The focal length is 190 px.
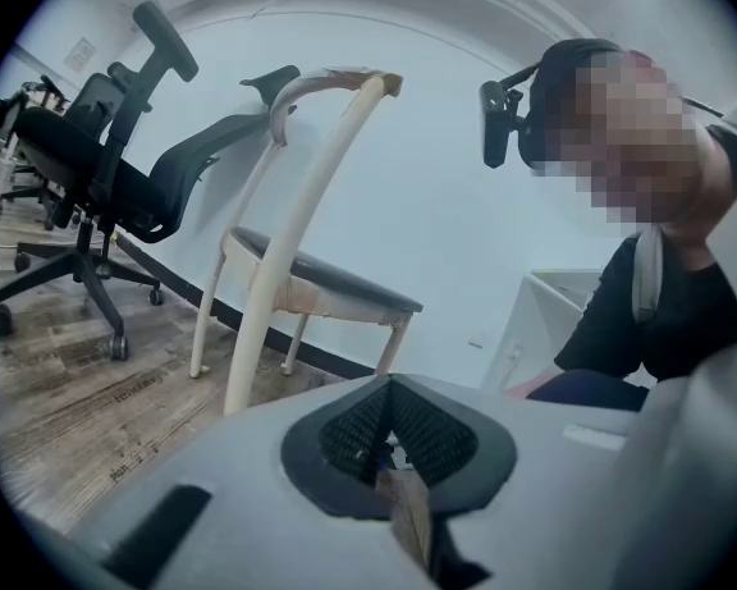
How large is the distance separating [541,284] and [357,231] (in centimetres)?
97.2

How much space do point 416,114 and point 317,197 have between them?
96.5 centimetres

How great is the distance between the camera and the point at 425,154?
2.351ft

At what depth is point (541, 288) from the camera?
2.598 feet

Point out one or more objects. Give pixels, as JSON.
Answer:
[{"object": "black office chair", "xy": [99, 190]}]

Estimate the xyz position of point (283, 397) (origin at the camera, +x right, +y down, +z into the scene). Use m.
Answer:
(-0.264, 0.316, 0.544)

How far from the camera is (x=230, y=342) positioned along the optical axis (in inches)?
26.53

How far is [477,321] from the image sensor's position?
0.797m

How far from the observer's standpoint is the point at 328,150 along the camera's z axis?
6.47 inches

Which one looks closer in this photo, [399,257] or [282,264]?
[282,264]

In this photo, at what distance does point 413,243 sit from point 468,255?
0.254 metres

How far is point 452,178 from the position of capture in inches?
28.65

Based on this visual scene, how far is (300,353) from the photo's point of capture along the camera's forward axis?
785 mm

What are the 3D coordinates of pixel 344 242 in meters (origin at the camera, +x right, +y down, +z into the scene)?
(-0.096, -0.210, 0.757)

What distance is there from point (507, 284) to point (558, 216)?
56.2 centimetres

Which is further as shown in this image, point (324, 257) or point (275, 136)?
point (324, 257)

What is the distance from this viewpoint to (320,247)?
2.484 ft

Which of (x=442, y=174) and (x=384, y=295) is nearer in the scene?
(x=384, y=295)
